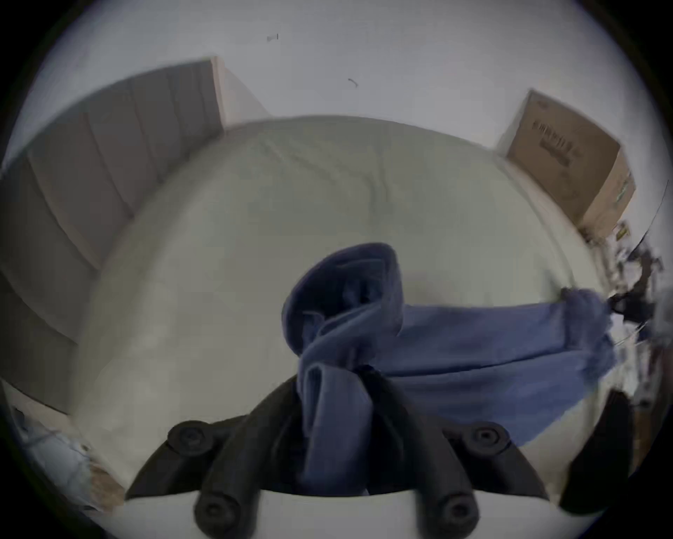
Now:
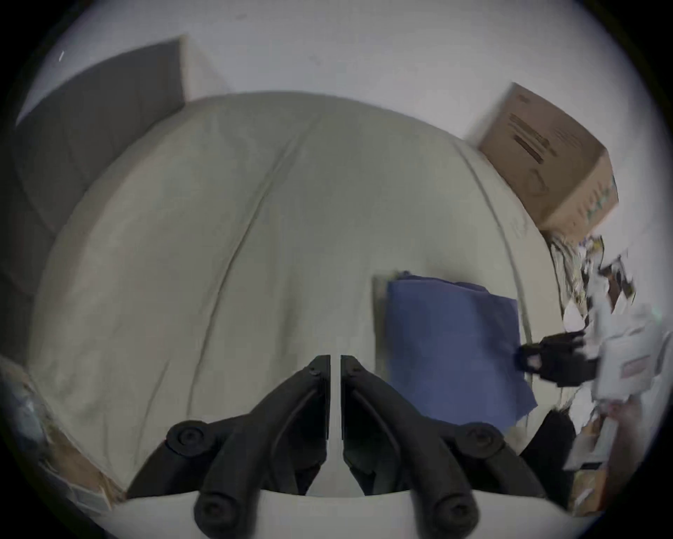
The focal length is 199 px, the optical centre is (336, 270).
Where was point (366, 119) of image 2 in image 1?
[416, 145]
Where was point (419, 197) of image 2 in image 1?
[492, 223]
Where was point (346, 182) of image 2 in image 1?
[437, 216]
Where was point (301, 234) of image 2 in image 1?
[426, 273]
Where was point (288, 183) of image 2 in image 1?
[392, 221]
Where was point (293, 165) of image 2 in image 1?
[387, 202]
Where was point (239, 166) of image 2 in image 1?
[335, 204]
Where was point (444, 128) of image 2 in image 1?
[476, 141]
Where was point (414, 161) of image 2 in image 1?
[474, 185]
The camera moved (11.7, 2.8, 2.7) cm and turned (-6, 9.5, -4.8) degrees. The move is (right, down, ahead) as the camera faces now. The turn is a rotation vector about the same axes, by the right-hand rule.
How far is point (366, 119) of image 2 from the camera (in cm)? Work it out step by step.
Match in image 1: (416, 145)
Lens distortion: too large to triangulate
Depth ≈ 50.9 cm
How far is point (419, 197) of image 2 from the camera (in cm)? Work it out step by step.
Match in image 1: (492, 223)
Lens distortion: too large to triangulate
Depth ≈ 32.8 cm
